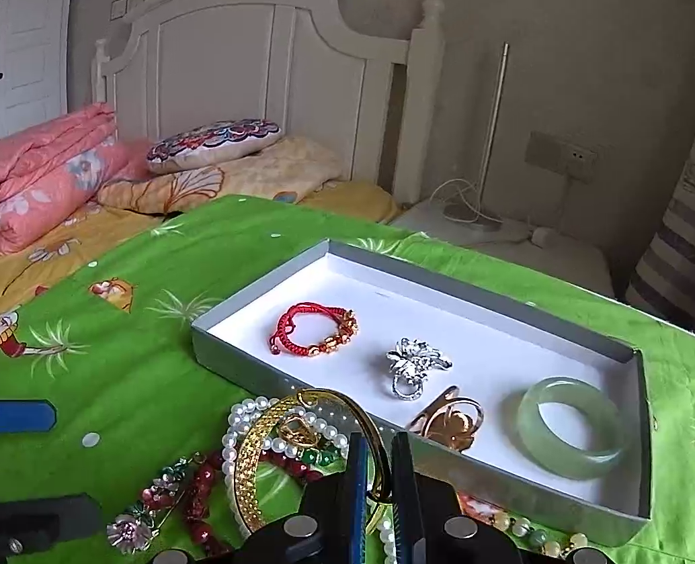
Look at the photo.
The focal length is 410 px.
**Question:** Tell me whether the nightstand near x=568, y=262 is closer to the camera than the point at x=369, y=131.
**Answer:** yep

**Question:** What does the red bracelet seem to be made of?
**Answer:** It seems to be made of braided red cord with gold-coloured beads.

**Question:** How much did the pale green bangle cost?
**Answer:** I can't tell its price from the photo.

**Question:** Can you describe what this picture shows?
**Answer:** A black gripper holds a gold-coloured bangle above a pile of beaded jewellery, beside a shallow box with more jewellery on a bright green patterned cloth, with a bed in the background.

